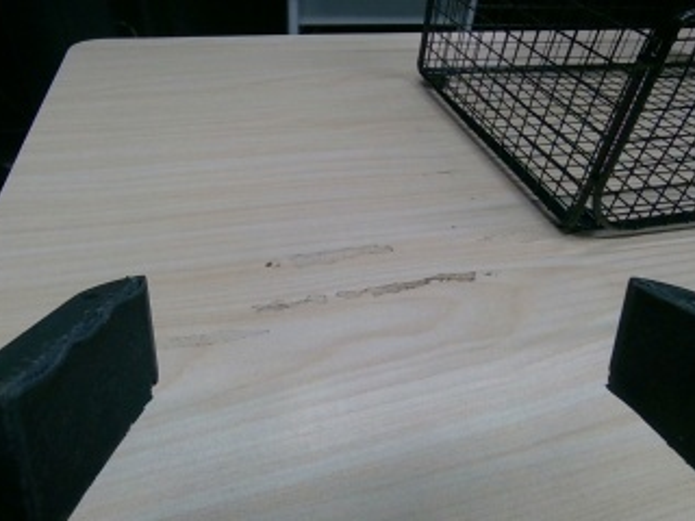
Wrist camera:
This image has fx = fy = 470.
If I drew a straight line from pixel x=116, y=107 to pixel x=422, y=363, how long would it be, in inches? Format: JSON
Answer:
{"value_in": 10.8}
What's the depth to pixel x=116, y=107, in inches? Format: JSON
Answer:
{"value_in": 12.4}
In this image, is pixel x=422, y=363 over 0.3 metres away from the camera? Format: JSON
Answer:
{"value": false}
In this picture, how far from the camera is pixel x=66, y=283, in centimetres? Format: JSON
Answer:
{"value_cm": 19.1}
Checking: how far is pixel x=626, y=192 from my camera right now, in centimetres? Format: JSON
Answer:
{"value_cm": 26.0}
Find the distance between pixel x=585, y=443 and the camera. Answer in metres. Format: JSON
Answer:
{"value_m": 0.149}
